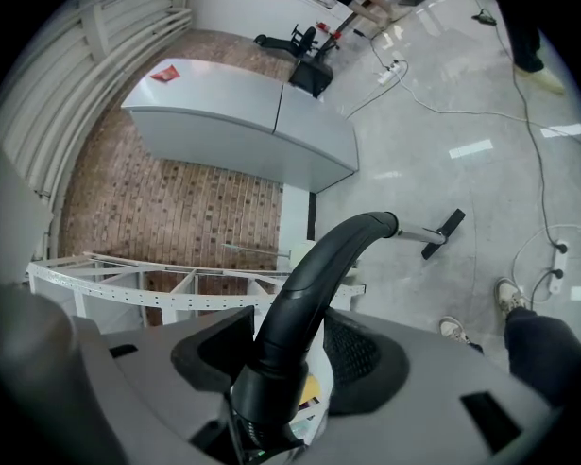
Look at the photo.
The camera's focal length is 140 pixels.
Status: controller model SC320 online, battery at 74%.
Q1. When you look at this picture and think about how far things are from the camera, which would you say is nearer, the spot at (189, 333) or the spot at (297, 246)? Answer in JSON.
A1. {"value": "spot at (189, 333)"}

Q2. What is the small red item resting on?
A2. The small red item is on top of the long grey-white cabinet.

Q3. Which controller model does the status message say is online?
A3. SC320

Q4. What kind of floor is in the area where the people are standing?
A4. A shiny, light grey floor

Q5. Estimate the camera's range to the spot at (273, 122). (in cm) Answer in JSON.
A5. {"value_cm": 67.5}

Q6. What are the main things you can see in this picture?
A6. A curved black tube with a metal end, a long grey-white cabinet, white metal shelving, cables, power strips and people's feet.

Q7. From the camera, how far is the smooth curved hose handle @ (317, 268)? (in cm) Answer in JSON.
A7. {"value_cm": 9.6}

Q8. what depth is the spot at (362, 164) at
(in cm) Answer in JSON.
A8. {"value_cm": 95.5}

